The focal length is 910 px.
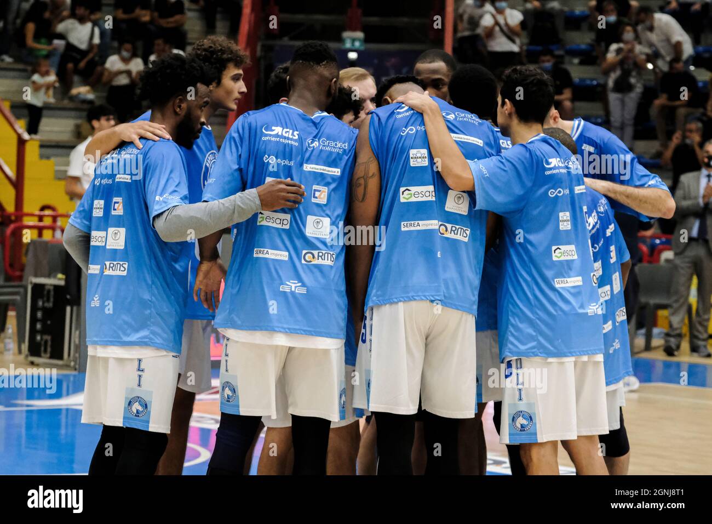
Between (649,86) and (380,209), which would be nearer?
(380,209)

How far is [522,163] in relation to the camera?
12.8 ft

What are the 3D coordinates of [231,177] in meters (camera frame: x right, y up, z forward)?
(-0.52, 0.35, 3.81)

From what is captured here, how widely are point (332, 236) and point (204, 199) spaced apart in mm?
551

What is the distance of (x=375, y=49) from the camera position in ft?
53.4

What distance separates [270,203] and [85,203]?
948 millimetres

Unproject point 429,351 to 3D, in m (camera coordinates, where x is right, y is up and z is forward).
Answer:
(0.31, -0.38, 3.87)

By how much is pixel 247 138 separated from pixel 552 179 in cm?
132

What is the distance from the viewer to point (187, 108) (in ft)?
13.3

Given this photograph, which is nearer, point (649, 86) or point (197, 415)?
point (197, 415)

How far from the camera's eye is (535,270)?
3959 mm

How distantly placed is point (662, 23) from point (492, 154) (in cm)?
1379

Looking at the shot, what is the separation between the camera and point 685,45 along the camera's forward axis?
16.3 m

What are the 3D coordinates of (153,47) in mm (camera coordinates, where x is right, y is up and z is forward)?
(-3499, 3698, 15812)

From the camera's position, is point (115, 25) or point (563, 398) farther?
point (115, 25)

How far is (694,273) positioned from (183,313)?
8875 mm

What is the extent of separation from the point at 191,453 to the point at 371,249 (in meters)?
2.63

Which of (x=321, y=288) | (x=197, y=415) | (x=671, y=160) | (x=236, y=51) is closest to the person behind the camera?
(x=321, y=288)

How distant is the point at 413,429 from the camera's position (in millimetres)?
3838

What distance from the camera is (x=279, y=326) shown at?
12.2ft

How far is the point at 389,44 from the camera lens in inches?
650

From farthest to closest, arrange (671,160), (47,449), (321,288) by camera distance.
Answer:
(671,160), (47,449), (321,288)

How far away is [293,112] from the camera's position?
12.8 ft
